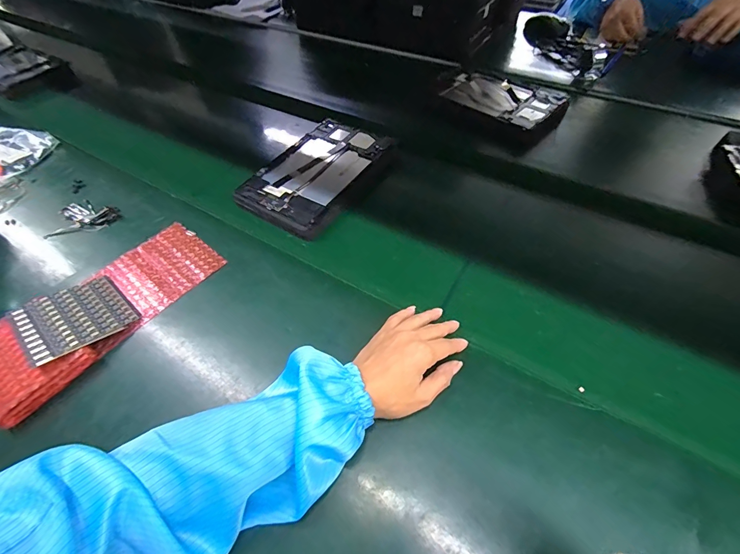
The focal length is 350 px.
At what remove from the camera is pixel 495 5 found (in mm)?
790

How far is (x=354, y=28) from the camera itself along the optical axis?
877 mm

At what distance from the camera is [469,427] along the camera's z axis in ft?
1.11

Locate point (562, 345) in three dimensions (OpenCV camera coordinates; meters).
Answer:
(0.217, 0.077, 0.394)

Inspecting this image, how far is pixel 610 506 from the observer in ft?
0.96

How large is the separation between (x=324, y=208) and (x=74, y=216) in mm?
390

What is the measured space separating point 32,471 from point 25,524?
34 mm

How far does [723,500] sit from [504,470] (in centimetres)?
16.4

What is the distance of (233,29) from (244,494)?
4.292ft

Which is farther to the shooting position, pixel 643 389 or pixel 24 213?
pixel 24 213

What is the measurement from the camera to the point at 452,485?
314 millimetres

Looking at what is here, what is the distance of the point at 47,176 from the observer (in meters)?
0.62

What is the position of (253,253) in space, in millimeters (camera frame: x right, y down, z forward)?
(-160, -33, 480)

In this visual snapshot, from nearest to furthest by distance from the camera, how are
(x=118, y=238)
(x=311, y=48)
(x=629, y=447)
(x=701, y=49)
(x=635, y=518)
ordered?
(x=635, y=518) < (x=629, y=447) < (x=118, y=238) < (x=701, y=49) < (x=311, y=48)

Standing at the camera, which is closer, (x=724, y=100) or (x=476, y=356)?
(x=476, y=356)

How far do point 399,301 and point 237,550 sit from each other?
0.28m

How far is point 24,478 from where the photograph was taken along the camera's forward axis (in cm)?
23.9

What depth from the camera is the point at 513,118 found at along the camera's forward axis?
2.004ft

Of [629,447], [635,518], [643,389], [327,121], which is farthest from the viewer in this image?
[327,121]

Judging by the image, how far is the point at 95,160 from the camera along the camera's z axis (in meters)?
0.64

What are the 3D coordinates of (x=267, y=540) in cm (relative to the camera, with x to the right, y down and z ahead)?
(-8.6, 22.2, 29.5)

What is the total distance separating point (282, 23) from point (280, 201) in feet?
2.58
